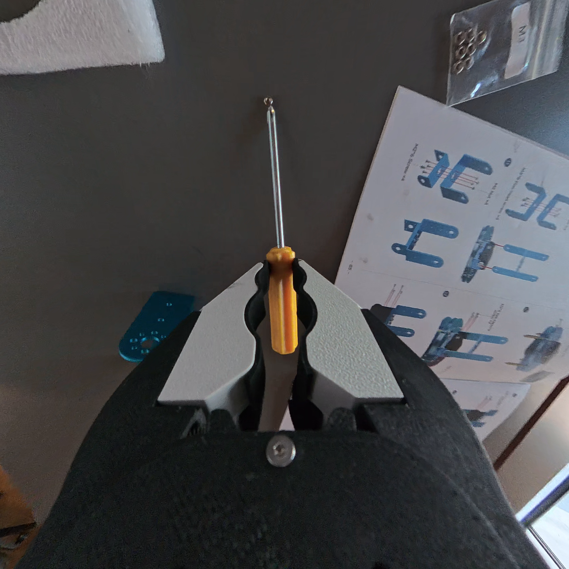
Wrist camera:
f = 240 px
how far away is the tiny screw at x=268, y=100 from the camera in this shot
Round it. The depth is 12 cm.
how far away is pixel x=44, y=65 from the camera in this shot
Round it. The depth is 10 cm.
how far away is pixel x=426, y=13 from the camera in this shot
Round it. The depth is 12 cm.
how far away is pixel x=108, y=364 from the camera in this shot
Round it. The depth is 18 cm.
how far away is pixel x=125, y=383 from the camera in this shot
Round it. The depth is 7 cm.
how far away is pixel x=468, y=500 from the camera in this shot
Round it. The depth is 4 cm.
